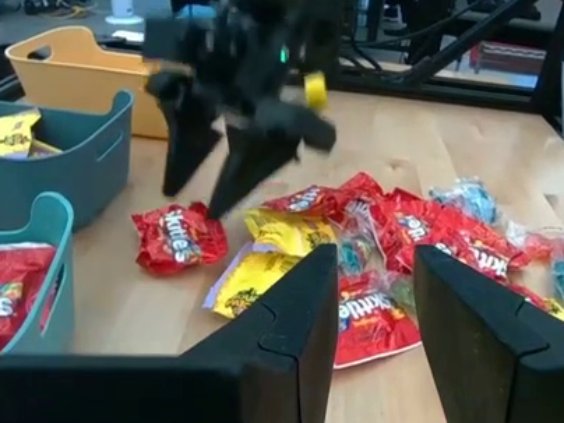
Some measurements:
To tow the yellow bin @ 74,81 further from the centre of the photo, which side of it should the rope be tied to, left or right? -> left
With the camera held level facing south, which way from centre lies the yellow bin @ 74,81, west or east? -> east
